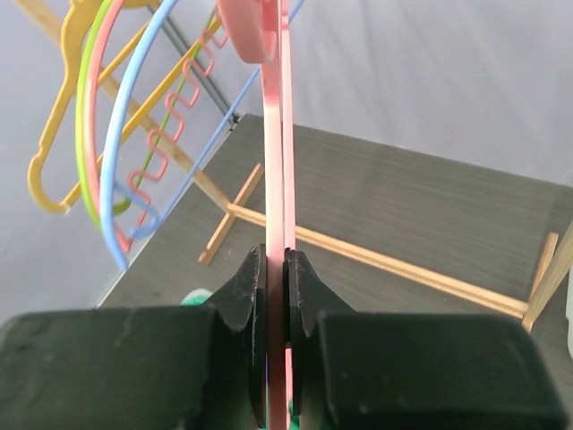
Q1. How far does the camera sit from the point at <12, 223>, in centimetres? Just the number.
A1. 71.0

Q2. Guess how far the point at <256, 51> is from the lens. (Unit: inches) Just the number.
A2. 3.7

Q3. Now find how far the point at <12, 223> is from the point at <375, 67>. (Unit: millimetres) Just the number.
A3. 771

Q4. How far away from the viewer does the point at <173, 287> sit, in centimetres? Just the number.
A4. 78.5

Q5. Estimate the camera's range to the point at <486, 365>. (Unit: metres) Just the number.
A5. 0.031

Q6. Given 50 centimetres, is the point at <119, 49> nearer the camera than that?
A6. No.

